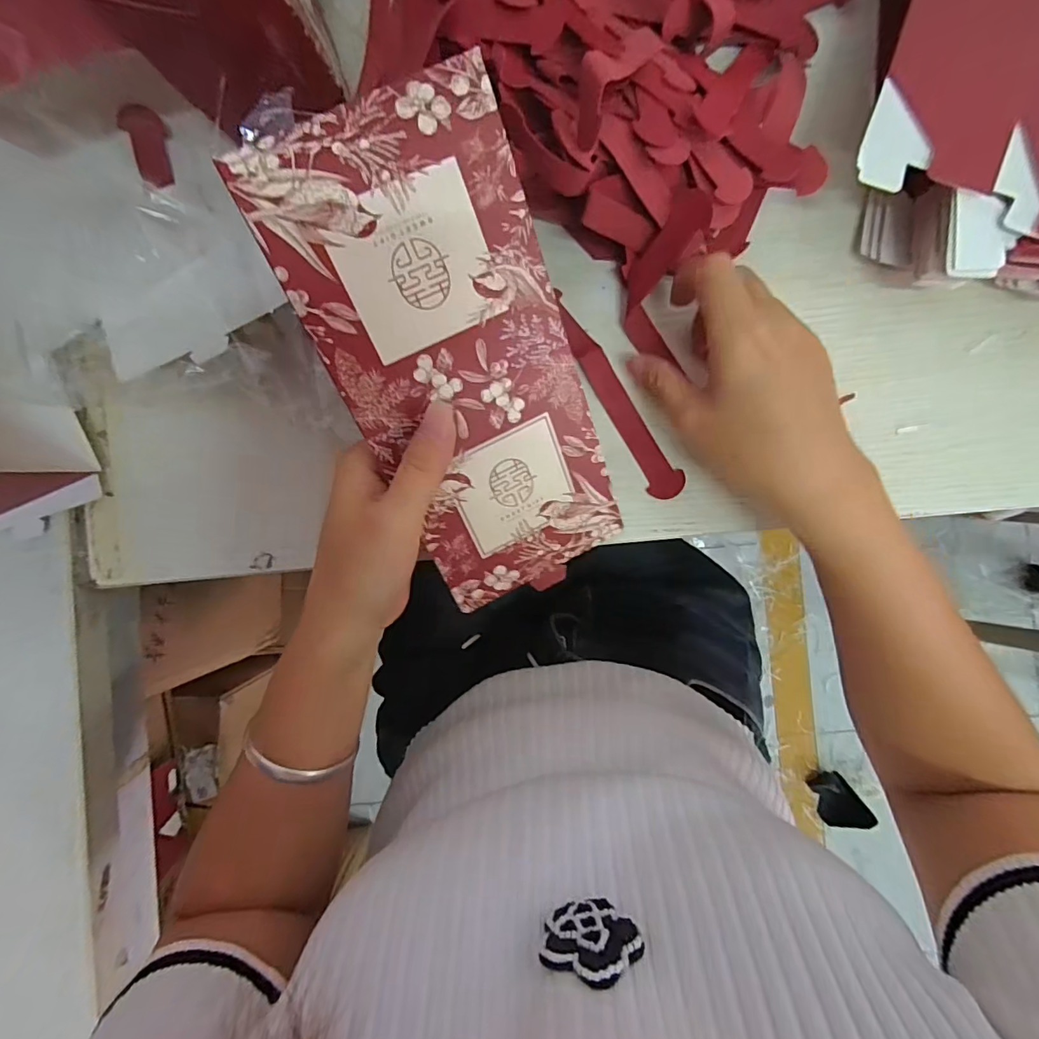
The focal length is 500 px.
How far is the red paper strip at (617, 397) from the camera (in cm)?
28.0
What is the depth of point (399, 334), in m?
0.22
